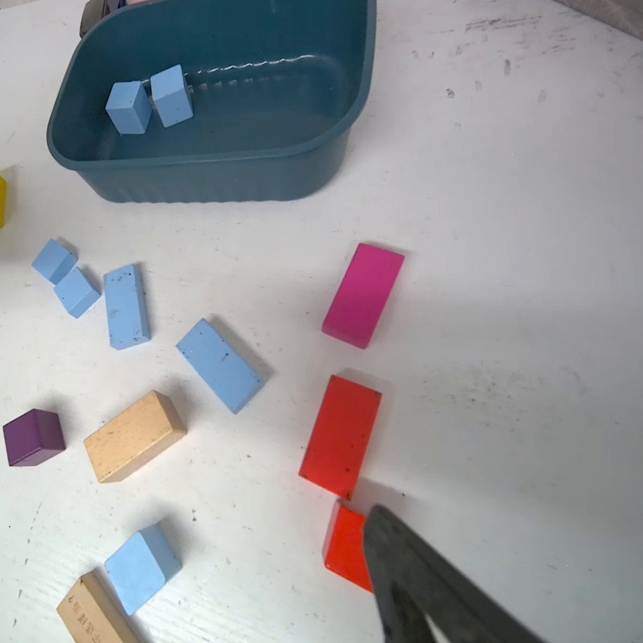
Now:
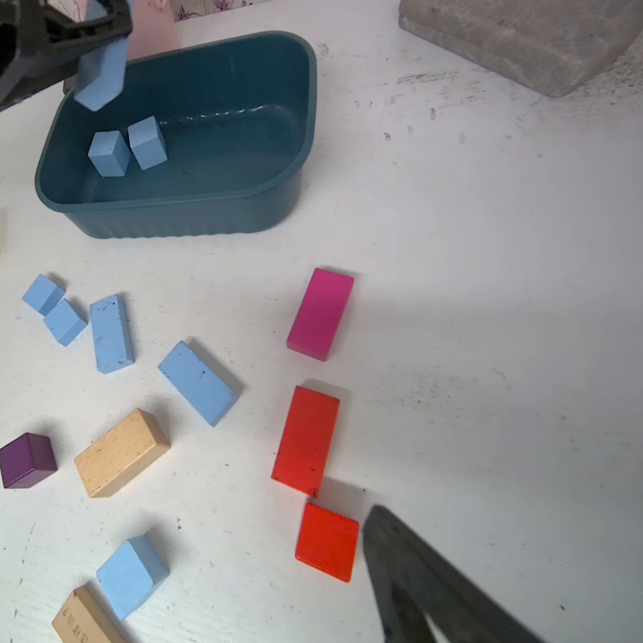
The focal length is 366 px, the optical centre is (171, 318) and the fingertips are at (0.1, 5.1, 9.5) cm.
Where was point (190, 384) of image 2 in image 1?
[211, 366]
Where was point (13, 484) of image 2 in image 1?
[19, 462]
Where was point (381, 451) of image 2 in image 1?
[426, 453]
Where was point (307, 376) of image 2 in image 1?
[343, 365]
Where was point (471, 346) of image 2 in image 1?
[539, 340]
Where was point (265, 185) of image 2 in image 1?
[303, 146]
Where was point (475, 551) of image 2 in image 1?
[531, 573]
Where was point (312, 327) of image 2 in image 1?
[352, 310]
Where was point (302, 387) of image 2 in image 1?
[338, 377]
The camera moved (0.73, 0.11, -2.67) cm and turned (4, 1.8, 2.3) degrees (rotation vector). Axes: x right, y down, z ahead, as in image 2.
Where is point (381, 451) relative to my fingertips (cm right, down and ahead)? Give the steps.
In image 1: (426, 453)
Lens distortion: small
Corrected for the turn = (426, 453) rotated by (-4, -1.8, -2.3) degrees = (422, 469)
Shift in x = 422 − 381 = 41 px
Pixels from centre = 422 − 171 = 251 px
Depth = (focal length × move right − pixels from centre × move ahead) ÷ shift = (366 × 0.73 − 251 × (-2.67)) ÷ 41 = (267.18 − (-670.17)) ÷ 41 = 937.35 ÷ 41 = 22.9 cm
Right of the camera ≈ 13.2 cm
Down from the camera ≈ 7.8 cm
From the fingertips = (right, down, depth) − fingertips = (13.2, 7.8, 22.9) − (0.1, 5.1, 9.5) = (13.1, 2.7, 13.4) cm
Would closing now pinch that exact spot? no
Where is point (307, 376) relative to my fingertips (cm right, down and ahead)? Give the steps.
In image 1: (343, 365)
Lens distortion: small
Corrected for the turn = (343, 365) rotated by (-4, -1.8, -2.3) degrees = (333, 384)
Shift in x = 333 − 307 = 26 px
Pixels from centre = 333 − 171 = 162 px
Depth = (focal length × move right − pixels from centre × move ahead) ÷ shift = (366 × 0.73 − 162 × (-2.67)) ÷ 26 = (267.18 − (-432.54)) ÷ 26 = 699.72 ÷ 26 = 26.9 cm
Right of the camera ≈ 10.0 cm
Down from the camera ≈ 4.0 cm
From the fingertips = (right, down, depth) − fingertips = (10.0, 4.0, 26.9) − (0.1, 5.1, 9.5) = (9.9, -1.1, 17.4) cm
Would closing now pinch that exact spot? no
